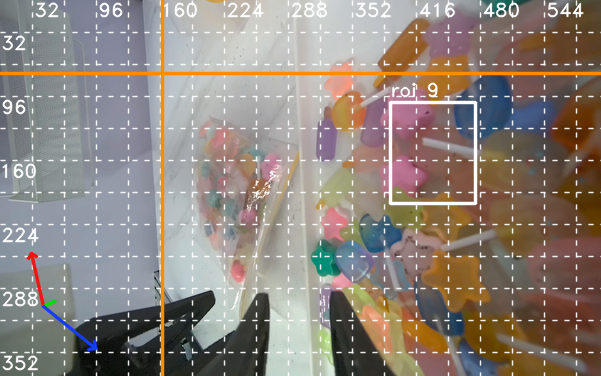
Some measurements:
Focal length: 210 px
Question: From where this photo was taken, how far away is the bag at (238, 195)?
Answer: About 225 mm

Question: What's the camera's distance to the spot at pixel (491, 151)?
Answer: About 77 mm

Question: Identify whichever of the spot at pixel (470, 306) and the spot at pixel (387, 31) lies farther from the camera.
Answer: The spot at pixel (387, 31)

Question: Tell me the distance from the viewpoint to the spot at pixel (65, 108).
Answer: About 398 mm

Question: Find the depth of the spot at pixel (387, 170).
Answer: About 117 mm

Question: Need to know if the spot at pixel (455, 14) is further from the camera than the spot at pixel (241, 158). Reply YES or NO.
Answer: NO

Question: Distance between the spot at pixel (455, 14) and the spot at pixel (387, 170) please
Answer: About 72 mm

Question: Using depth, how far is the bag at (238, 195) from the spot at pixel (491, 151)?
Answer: About 201 mm

